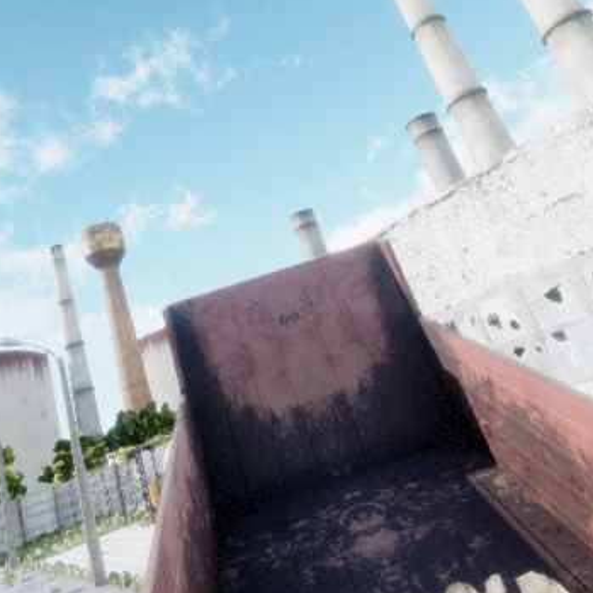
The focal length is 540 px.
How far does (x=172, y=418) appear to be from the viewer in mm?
61316

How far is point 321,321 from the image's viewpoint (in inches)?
287

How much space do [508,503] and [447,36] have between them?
118 feet

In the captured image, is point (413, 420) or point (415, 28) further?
point (415, 28)

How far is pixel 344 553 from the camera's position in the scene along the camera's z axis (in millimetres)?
5501

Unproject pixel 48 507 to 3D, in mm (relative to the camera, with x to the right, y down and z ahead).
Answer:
(-21929, 18040, 49456)

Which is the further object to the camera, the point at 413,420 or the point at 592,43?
the point at 592,43

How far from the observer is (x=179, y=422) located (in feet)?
19.0

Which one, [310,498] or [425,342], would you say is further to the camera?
[425,342]

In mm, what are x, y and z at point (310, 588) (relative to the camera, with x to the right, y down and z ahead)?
(74, 2433, 5179)

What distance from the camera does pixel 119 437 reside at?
59656 mm

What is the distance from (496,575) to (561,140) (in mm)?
10247

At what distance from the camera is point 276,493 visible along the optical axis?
673 cm

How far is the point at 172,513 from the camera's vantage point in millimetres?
4304

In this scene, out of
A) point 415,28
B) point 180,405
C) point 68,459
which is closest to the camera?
point 180,405

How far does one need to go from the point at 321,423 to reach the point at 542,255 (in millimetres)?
8425

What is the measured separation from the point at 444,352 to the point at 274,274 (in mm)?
2344

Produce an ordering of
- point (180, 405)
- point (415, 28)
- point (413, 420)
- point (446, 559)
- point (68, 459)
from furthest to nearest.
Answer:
point (68, 459), point (415, 28), point (413, 420), point (180, 405), point (446, 559)

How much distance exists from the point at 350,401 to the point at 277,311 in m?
1.41

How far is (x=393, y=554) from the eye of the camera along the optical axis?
5.31 meters

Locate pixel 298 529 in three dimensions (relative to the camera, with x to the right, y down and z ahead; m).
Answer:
(-0.03, 2.29, 6.03)

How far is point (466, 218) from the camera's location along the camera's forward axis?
1426cm

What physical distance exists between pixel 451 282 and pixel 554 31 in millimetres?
22703
